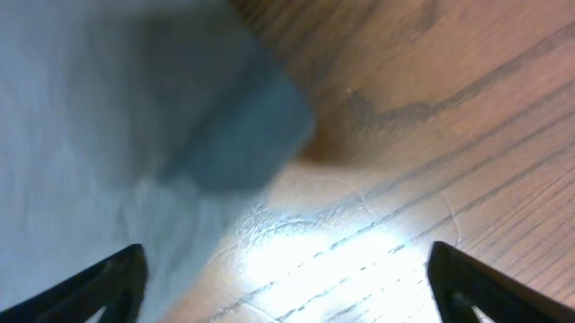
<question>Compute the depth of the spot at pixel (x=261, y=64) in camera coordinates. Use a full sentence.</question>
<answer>From the lens, the spot at pixel (x=261, y=64) is about 0.14 meters away.</answer>
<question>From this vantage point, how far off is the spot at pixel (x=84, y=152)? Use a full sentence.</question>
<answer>From the viewpoint of this photo, the spot at pixel (x=84, y=152) is 0.15 meters away.</answer>
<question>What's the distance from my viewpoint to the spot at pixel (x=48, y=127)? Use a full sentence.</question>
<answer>The distance from the camera to the spot at pixel (x=48, y=127) comes out to 0.15 meters.</answer>
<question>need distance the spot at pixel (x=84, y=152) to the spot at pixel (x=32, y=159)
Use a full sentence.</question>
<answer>The 3D distance between the spot at pixel (x=84, y=152) and the spot at pixel (x=32, y=159) comes to 0.03 meters.</answer>
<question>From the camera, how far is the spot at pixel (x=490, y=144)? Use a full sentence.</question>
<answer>From the viewpoint of this photo, the spot at pixel (x=490, y=144) is 0.14 meters away.</answer>
